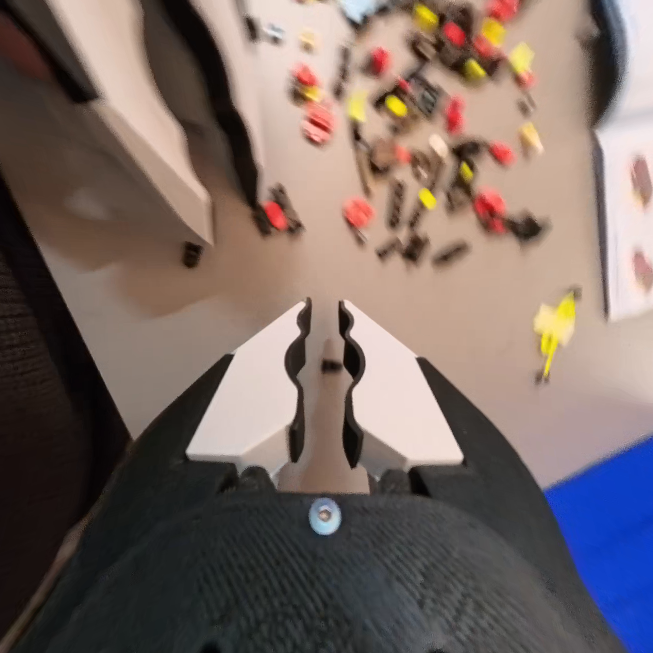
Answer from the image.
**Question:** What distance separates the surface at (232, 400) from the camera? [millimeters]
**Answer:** 77 mm

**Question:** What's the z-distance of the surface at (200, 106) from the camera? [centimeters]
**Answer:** 13.5 cm

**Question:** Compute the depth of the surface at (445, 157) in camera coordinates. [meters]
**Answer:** 0.181 m

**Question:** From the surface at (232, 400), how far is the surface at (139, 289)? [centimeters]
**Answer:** 12.9 cm

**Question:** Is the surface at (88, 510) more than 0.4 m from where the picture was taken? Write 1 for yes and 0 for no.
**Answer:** 0

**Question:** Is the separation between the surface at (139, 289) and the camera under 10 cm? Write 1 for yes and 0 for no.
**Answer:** 0

